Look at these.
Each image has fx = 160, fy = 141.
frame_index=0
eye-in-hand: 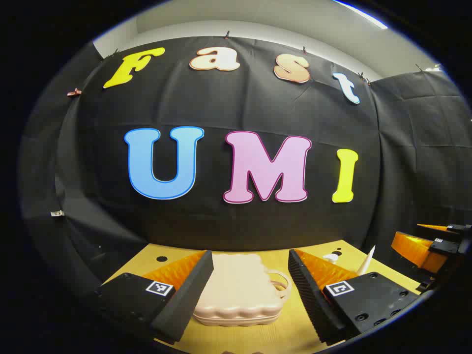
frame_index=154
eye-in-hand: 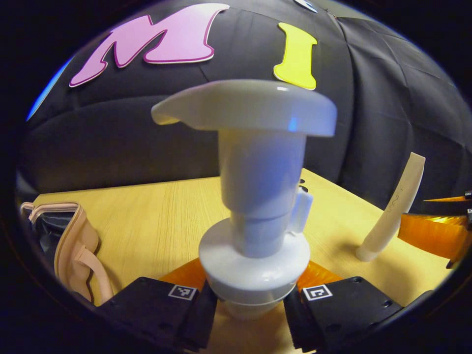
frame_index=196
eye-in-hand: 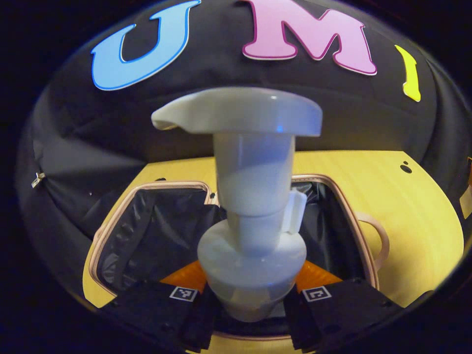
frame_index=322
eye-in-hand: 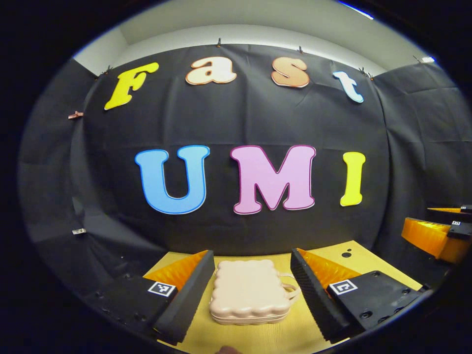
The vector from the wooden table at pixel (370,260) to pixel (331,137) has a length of 75.9 centimetres.
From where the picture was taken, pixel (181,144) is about 63.0 centimetres away.
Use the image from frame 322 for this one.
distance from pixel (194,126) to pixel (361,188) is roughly 90.0 centimetres
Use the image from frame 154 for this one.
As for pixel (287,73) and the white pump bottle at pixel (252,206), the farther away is pixel (287,73).
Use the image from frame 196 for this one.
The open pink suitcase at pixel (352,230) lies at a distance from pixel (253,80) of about 38.3 centimetres.
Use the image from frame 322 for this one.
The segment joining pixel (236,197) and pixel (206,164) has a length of 19.9 centimetres.
